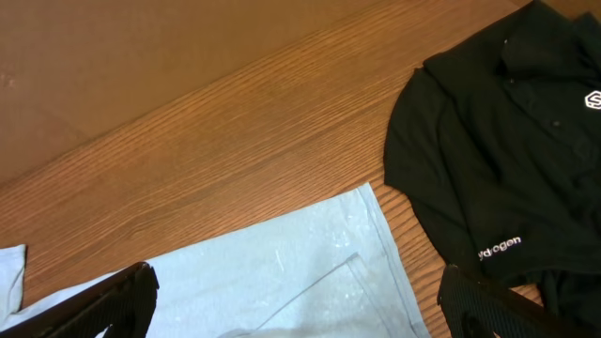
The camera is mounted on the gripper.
- Please find the distance between the fabric near <299, 276> and the gripper's fingertips.
A: 471 mm B: 255 mm
- B
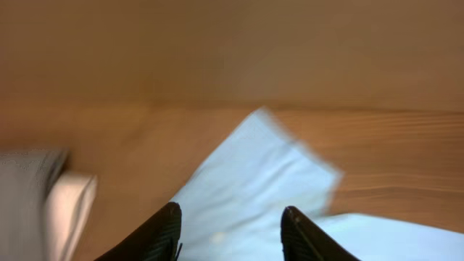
- Please find the distance between the fabric near <69, 200> and the gripper's fingertips.
A: 133 mm B: 210 mm C: 332 mm D: 524 mm
- C
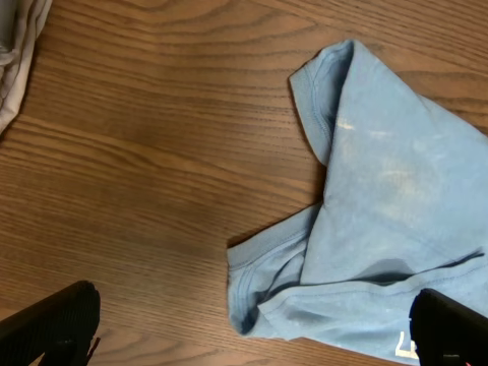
- Please find the distance between the fabric near <440, 217> and the gripper's fingertips.
A: 110 mm B: 156 mm C: 222 mm D: 77 mm
- C
